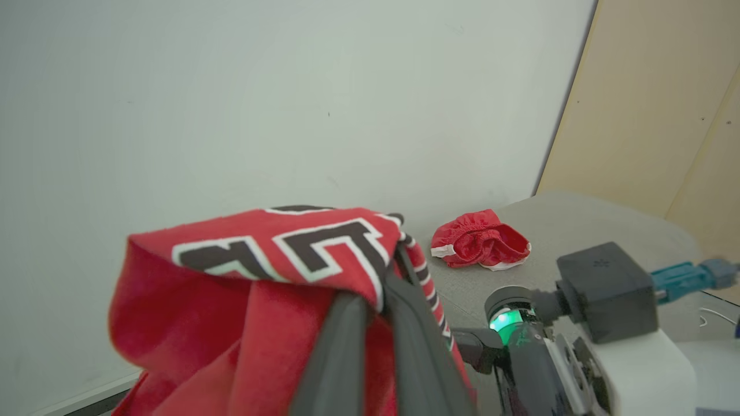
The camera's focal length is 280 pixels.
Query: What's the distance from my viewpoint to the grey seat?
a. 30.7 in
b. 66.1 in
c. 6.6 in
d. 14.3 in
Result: a
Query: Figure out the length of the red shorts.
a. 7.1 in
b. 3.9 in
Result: a
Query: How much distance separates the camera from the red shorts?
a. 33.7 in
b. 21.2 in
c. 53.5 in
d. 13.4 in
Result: b
